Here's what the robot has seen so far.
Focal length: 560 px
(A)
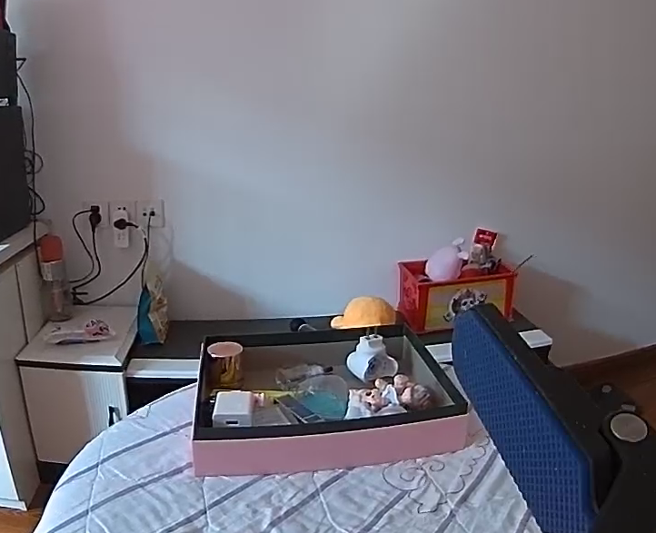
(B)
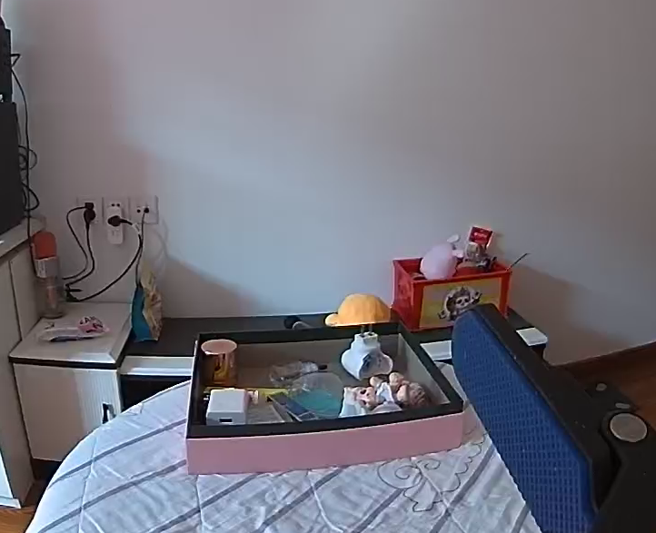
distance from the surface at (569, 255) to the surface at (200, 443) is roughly 173 cm
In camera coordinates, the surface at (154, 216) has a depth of 163 cm.
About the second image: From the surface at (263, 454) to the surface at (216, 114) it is 125 cm.
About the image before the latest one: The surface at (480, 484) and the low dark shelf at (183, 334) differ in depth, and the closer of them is the surface at (480, 484).
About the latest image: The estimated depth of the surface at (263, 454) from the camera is 53 cm.
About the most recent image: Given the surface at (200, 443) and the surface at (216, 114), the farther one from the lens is the surface at (216, 114).
